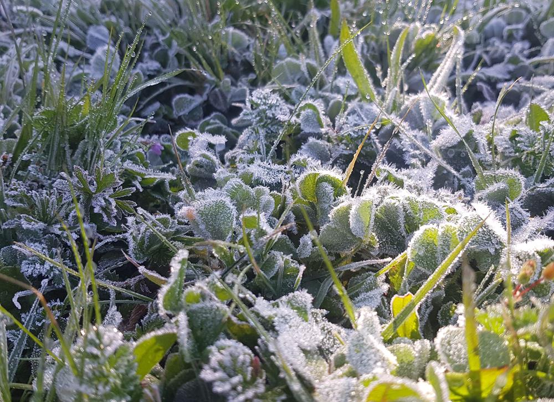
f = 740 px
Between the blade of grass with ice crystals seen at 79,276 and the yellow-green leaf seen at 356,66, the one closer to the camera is the blade of grass with ice crystals.
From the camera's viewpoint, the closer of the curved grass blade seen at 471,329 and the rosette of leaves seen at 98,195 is the curved grass blade.
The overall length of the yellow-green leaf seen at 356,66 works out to 44 mm.
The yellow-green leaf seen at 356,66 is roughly 9 mm across.
